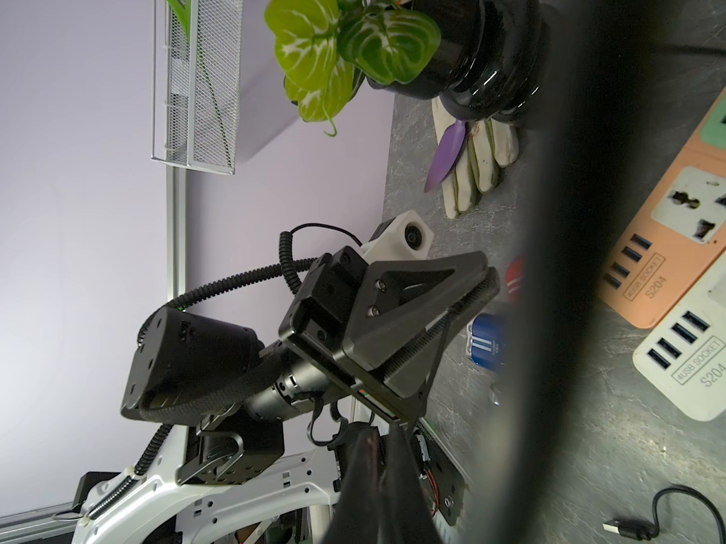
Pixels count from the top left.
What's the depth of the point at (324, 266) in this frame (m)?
0.191 metres.
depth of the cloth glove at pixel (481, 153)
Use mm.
380 millimetres.
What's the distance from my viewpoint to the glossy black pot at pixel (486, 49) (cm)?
24.2 centimetres.
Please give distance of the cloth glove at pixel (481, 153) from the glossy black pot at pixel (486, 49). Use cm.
14.9 centimetres.
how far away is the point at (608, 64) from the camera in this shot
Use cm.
25.3 centimetres.
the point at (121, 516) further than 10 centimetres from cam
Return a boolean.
True
